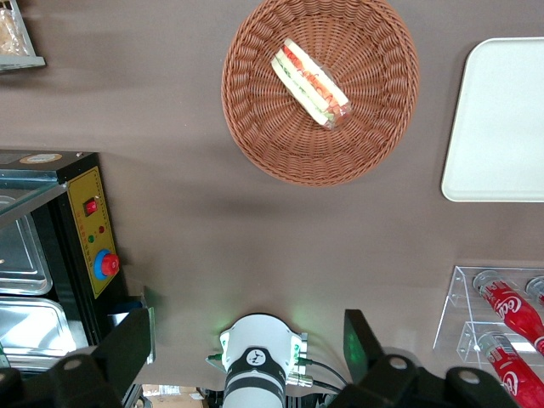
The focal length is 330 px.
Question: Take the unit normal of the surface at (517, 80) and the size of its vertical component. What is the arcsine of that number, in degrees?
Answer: 90°

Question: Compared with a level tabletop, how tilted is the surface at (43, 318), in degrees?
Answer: 1°

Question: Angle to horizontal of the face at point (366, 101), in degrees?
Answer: 3°

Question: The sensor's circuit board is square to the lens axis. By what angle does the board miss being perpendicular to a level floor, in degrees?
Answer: 66°

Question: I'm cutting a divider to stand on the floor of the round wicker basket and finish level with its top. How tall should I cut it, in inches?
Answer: 2 inches

